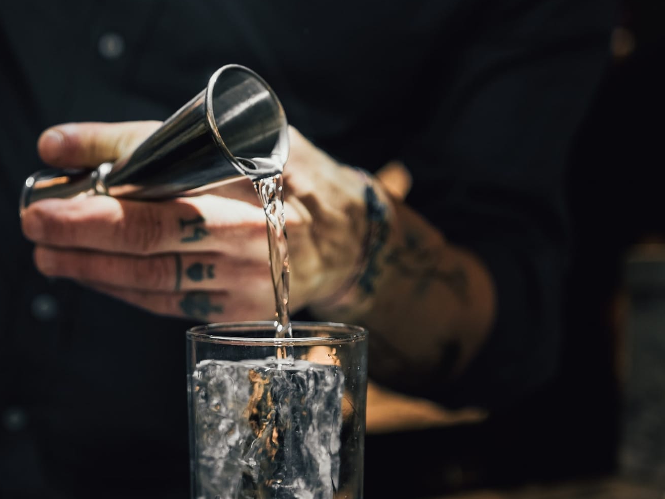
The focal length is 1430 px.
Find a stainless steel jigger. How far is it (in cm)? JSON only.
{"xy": [188, 146], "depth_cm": 51.4}
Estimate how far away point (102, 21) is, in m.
0.767
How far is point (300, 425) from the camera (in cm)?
50.0
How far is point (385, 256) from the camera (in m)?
0.700
